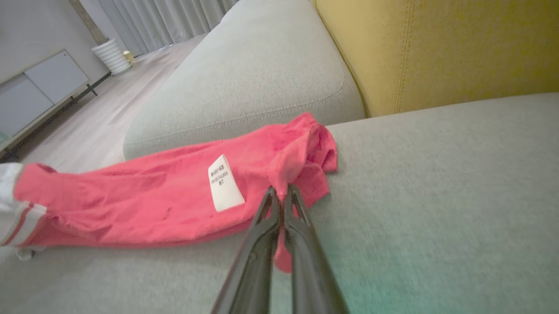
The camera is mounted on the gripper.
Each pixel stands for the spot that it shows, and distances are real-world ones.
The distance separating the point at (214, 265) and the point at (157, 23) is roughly 4.07 m.
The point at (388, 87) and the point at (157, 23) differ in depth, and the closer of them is the point at (388, 87).
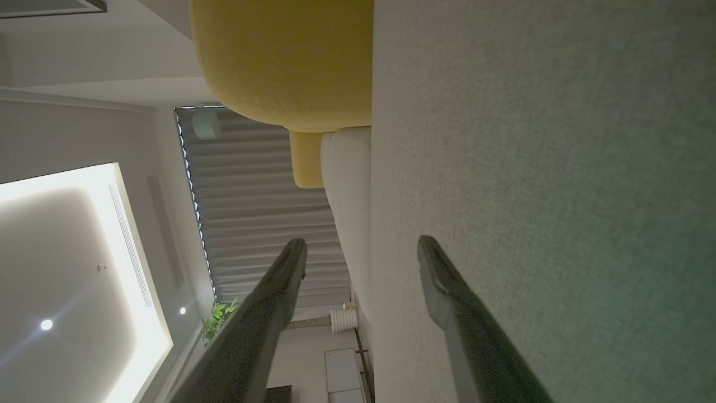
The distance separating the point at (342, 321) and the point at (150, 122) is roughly 3.51 m.
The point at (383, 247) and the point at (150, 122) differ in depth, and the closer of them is the point at (383, 247).
